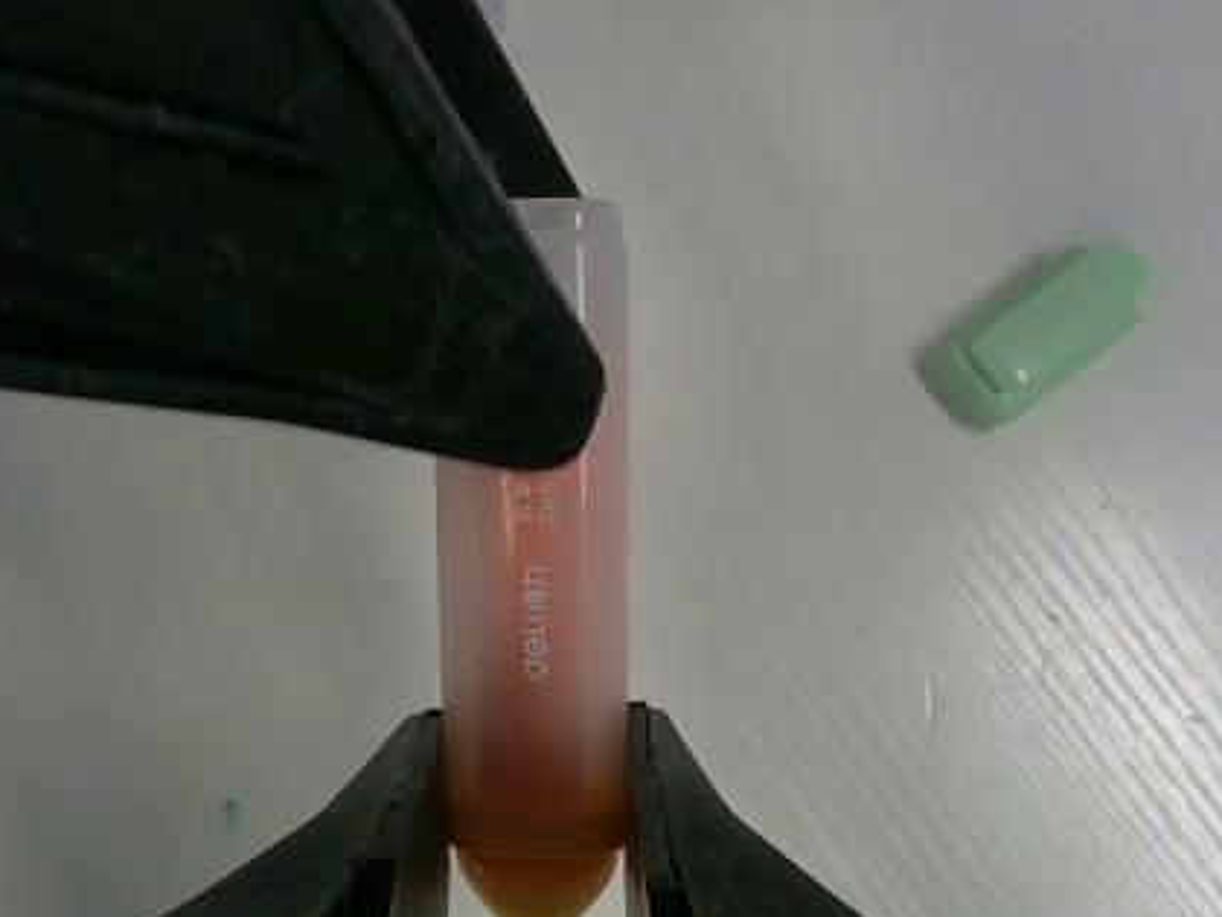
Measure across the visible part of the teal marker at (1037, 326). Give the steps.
Physical size: about 2.3 cm
Edge pixels: (1010, 290), (1073, 374)
Size in pixels = sqrt((1073 - 1010)^2 + (374 - 290)^2) = 105 px
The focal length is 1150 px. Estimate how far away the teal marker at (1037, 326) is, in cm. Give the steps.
Depth = focal length * physical size / size in pixels = 1150 * 2.3 / 105 = 25.2 cm
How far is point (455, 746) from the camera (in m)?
0.141
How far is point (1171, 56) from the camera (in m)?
0.260
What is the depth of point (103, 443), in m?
0.283
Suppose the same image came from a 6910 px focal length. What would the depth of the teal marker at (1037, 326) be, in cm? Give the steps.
Depth = focal length * physical size / size in pixels = 6910 * 2.3 / 105 = 151.4 cm
